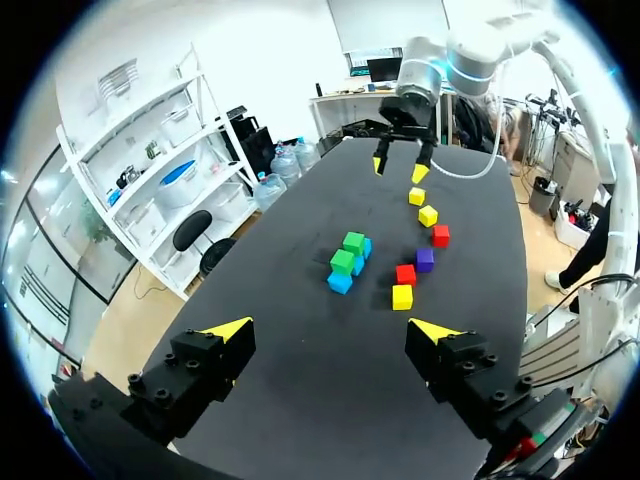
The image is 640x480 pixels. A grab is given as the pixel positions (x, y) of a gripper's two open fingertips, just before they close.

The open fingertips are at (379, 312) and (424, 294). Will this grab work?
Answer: Yes

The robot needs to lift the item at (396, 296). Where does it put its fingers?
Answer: [[386, 301], [417, 299]]

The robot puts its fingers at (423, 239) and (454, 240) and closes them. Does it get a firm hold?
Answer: Yes

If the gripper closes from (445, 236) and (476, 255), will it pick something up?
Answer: No

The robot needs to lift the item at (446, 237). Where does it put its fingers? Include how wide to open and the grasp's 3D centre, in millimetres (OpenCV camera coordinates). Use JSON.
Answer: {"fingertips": [[427, 238], [451, 239]], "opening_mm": 52, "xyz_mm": [220, -10, 383]}

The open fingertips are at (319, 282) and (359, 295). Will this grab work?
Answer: No

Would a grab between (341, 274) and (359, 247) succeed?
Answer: No

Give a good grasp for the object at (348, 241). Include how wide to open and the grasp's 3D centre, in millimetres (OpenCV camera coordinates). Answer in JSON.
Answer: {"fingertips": [[335, 248], [373, 261]], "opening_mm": 79, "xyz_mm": [44, 18, 382]}

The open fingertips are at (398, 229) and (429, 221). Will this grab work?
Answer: No

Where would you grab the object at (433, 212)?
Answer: [[410, 221], [440, 214]]

